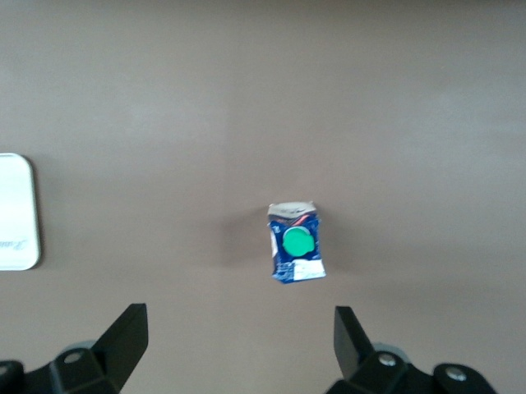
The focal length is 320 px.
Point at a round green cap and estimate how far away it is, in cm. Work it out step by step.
Position in the image: (298, 241)
Edge pixels: (283, 241), (314, 241)
Apparent size = 314 - 283 = 31 px
Actual size ~ 3.7 cm
Depth = focal length * actual size / apparent size = 320 * 3.7 / 31 = 38.2 cm
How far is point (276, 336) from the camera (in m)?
0.59
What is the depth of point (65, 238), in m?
0.60
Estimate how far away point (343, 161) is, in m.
0.54
